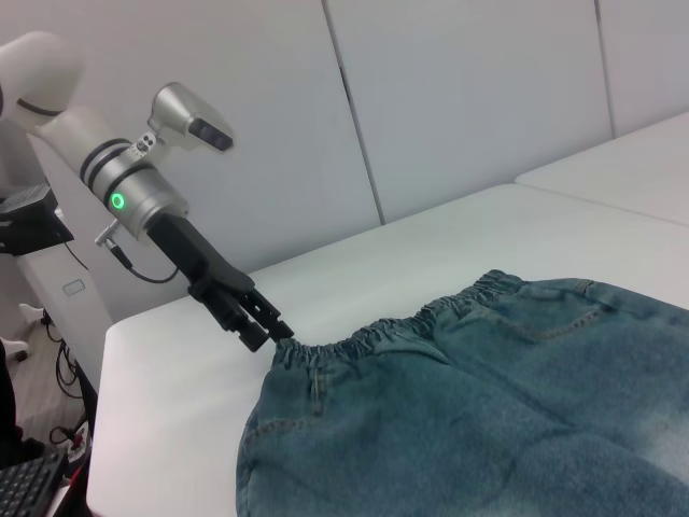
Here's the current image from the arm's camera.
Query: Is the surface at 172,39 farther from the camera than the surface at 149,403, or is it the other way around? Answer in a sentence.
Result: Between the surface at 172,39 and the surface at 149,403, the more distant from the lens is the surface at 172,39.
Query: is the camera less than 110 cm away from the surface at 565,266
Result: yes
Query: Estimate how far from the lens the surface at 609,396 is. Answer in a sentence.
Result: Along the camera's viewing axis, the surface at 609,396 is 42 cm out.
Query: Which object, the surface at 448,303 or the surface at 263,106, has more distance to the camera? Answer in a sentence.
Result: Checking the surface at 448,303 against the surface at 263,106, the farther from the camera turns out to be the surface at 263,106.
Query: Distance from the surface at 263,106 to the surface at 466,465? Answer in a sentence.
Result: The straight-line distance between the surface at 466,465 and the surface at 263,106 is 56 cm.
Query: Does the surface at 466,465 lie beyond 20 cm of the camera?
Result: yes
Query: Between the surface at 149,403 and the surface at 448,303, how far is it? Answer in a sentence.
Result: The real-world distance between the surface at 448,303 and the surface at 149,403 is approximately 29 cm.
